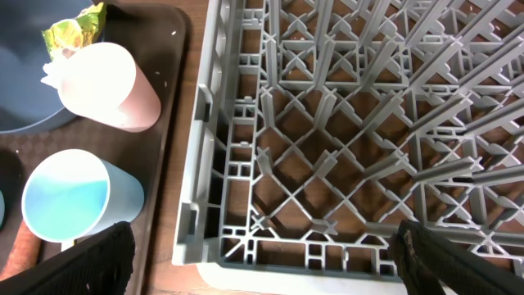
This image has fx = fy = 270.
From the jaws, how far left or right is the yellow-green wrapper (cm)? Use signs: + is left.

+23.2

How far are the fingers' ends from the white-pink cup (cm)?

25.2

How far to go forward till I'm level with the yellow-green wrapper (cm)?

27.7

